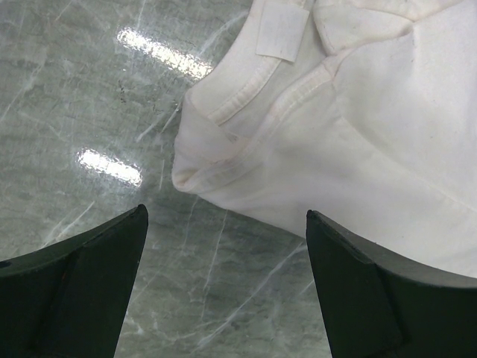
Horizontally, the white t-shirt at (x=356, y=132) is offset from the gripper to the right.
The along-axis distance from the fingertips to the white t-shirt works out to 6 cm.
